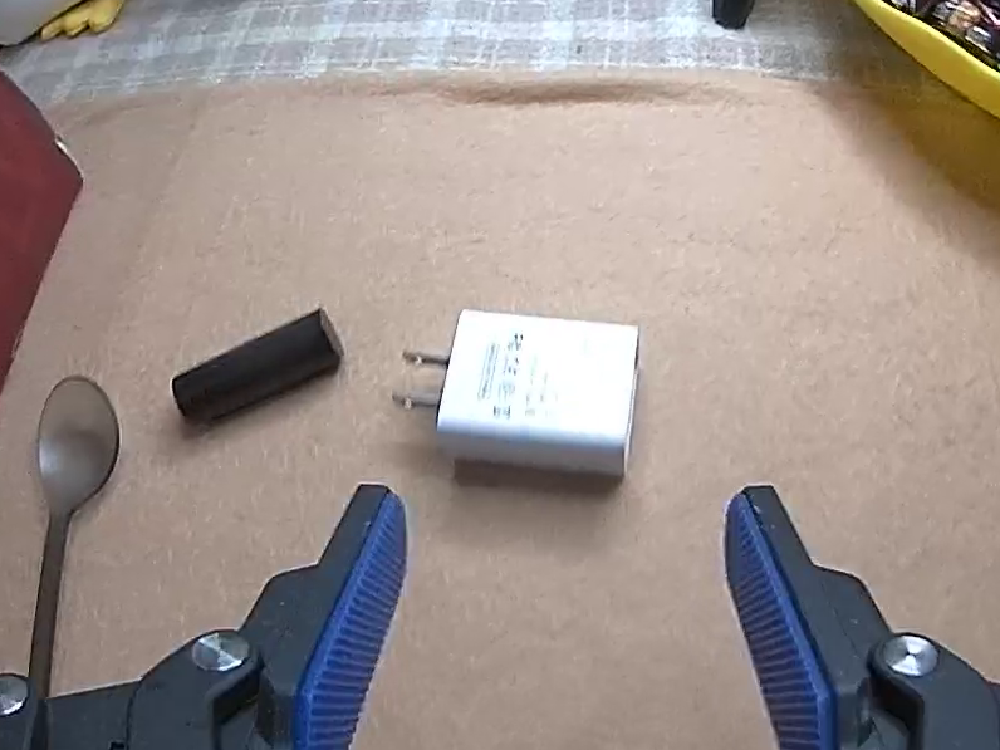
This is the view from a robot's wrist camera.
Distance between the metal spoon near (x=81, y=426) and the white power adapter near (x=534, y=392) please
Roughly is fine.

15cm

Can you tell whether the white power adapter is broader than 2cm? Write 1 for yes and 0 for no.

1

